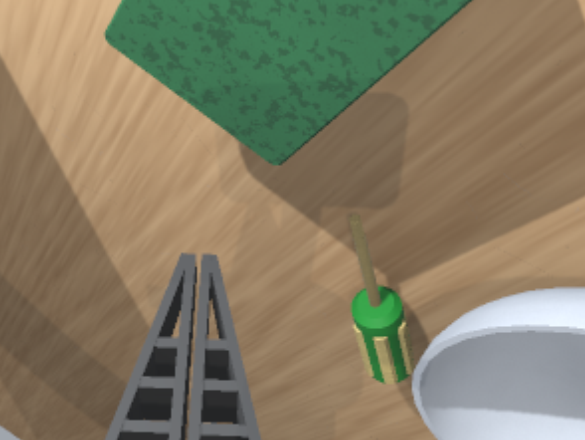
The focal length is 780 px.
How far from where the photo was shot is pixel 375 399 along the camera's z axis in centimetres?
45.5

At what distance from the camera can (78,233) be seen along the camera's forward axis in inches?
18.00

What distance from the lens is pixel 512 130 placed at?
26.0cm

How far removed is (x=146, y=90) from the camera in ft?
1.060

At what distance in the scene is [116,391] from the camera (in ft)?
2.130

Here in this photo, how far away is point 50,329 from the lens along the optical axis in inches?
23.90

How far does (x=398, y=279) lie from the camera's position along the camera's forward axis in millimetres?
354
